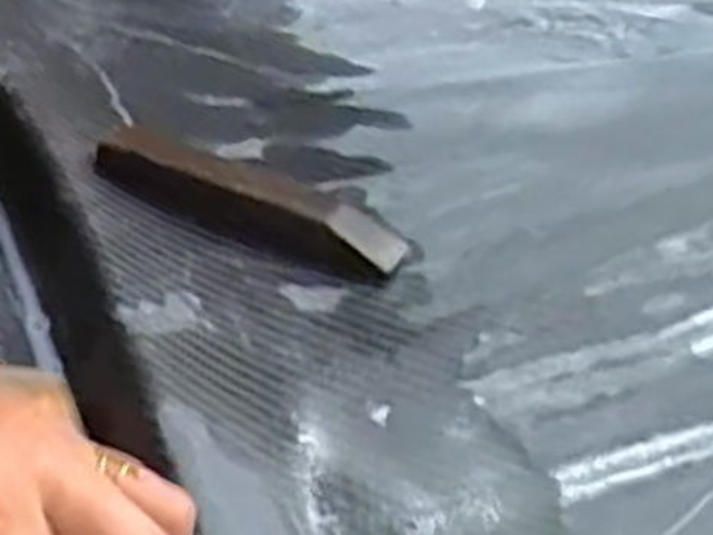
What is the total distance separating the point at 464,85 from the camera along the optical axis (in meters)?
0.544

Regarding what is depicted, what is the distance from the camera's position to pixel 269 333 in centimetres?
40.8

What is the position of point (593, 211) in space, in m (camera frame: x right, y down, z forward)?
(0.094, -0.022, 0.457)

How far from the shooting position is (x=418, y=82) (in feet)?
1.794

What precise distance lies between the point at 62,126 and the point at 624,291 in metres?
0.246

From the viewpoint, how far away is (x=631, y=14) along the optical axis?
0.654 m

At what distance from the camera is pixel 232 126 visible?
0.500 m

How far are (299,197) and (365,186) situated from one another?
0.148 feet

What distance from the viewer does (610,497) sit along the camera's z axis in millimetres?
363

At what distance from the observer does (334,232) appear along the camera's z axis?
428 mm

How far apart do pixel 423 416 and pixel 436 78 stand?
0.226 metres

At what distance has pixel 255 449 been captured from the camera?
1.183 feet

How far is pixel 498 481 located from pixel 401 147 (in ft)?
0.595

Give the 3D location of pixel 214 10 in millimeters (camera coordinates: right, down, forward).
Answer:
(-79, -142, 591)

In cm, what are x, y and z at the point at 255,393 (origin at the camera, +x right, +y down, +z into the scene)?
(-3.6, 4.5, 38.1)

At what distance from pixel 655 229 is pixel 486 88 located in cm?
12.7

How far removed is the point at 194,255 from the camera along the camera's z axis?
0.430 m

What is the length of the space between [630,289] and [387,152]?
4.98 inches
